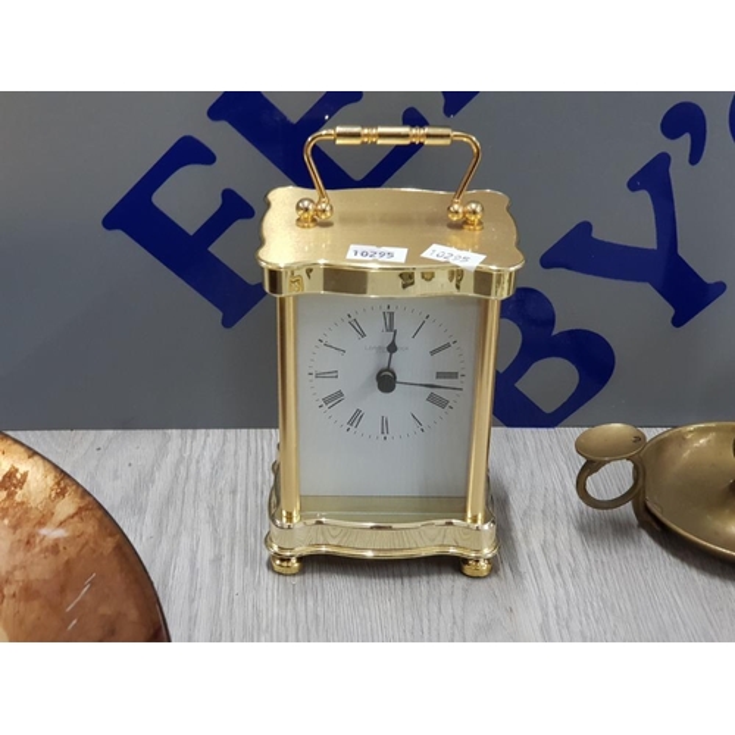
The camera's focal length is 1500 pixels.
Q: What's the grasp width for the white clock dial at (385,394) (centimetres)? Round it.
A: Around 8 centimetres.
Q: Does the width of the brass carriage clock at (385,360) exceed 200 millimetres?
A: No.
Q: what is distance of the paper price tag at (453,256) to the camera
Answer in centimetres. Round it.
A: Around 55 centimetres.
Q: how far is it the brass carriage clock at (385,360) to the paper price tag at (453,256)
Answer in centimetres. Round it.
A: Around 5 centimetres.
